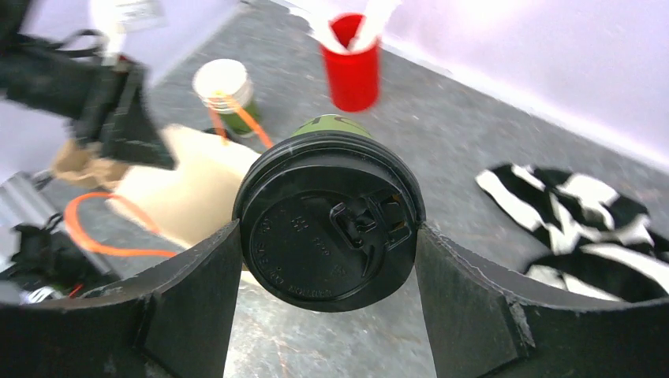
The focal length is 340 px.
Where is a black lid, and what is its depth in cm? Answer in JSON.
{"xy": [328, 210], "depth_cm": 14.0}
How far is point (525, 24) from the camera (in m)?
0.557
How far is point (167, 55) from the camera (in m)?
0.845
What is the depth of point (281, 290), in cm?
15.6
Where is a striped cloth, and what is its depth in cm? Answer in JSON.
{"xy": [603, 261], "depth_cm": 44.5}
